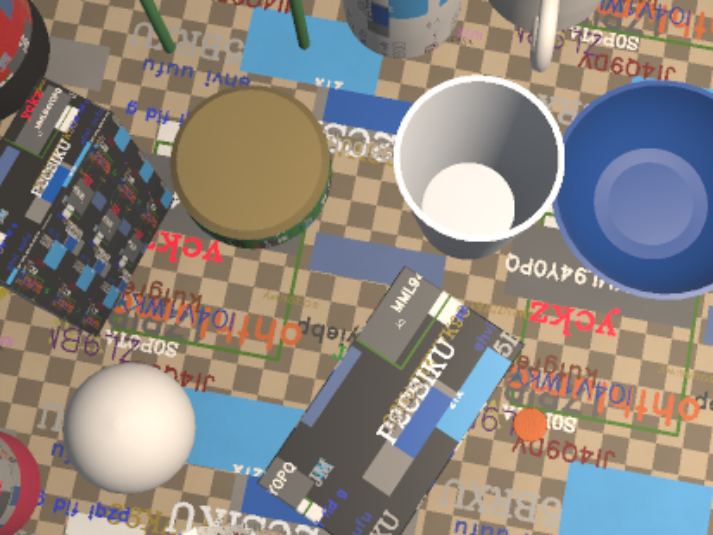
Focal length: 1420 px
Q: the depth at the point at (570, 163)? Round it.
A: 0.76 metres from the camera.
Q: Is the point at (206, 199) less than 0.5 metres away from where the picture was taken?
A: No
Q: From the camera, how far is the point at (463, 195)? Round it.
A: The point at (463, 195) sits about 0.78 metres away.
